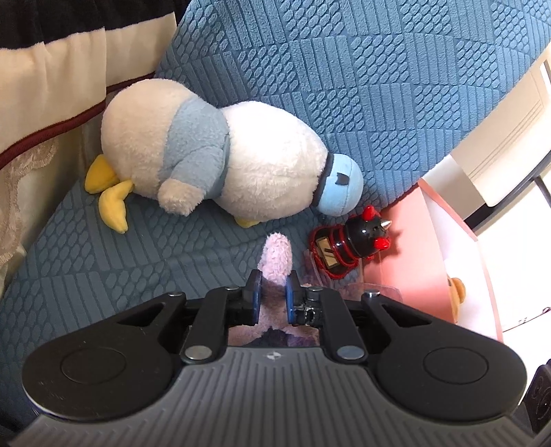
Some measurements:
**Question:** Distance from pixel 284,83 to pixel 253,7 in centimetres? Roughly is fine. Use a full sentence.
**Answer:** The Euclidean distance from pixel 253,7 to pixel 284,83 measures 10 cm.

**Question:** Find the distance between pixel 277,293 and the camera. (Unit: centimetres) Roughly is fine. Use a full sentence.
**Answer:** Pixel 277,293 lies at roughly 14 cm from the camera.

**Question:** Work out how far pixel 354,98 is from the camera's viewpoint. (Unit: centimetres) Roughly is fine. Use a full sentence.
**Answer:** Relative to the camera, pixel 354,98 sits at a depth of 27 cm.

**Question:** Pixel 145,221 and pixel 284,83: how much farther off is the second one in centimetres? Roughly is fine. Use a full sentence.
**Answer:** Taking pixel 145,221 as the reference, pixel 284,83 is farther away by 3 cm.

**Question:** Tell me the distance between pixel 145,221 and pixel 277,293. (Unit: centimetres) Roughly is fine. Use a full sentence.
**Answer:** Going straight from pixel 145,221 to pixel 277,293 covers 16 cm.

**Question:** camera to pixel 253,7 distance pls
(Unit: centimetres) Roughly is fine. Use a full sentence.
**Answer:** The distance between the lens and pixel 253,7 is 20 cm.

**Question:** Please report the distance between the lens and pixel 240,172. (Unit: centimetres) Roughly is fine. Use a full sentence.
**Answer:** Pixel 240,172 sits 21 cm from the camera.

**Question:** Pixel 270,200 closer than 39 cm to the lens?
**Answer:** yes

